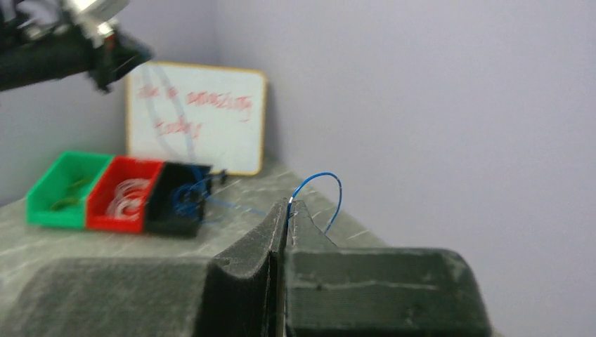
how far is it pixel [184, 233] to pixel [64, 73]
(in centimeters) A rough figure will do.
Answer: around 43cm
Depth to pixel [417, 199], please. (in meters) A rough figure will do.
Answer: around 0.66m
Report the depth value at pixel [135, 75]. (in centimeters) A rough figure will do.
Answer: around 77cm
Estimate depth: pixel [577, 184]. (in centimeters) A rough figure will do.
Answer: around 45cm
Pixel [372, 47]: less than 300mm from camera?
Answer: no
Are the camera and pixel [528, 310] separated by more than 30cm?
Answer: yes
